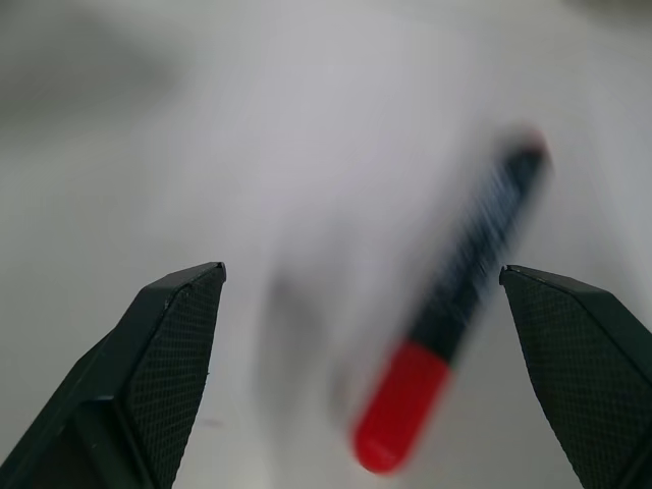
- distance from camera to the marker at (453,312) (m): 0.12
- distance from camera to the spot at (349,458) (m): 0.11
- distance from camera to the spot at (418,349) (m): 0.12
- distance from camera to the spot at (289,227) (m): 0.14
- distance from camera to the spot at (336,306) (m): 0.13
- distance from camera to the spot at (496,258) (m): 0.13
